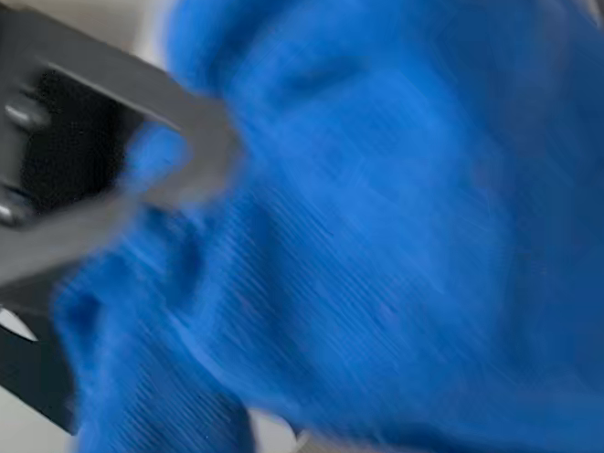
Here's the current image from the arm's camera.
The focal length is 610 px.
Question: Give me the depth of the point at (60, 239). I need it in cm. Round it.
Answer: ~15 centimetres

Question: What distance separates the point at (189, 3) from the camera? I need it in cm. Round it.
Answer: ~12 centimetres

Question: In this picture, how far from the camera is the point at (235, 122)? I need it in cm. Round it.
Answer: ~12 centimetres

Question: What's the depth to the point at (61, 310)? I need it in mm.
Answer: ~152 millimetres

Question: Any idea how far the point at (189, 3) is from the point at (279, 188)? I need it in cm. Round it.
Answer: ~4 centimetres

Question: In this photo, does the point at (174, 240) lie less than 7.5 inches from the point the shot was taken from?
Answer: yes

